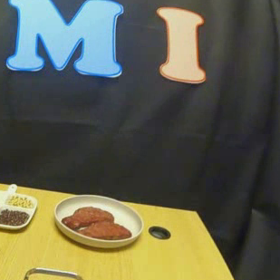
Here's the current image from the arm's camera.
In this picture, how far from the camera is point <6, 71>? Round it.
Approximately 32 inches.
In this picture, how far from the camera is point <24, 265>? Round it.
Approximately 17 inches.
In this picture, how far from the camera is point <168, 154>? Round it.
Approximately 39 inches.
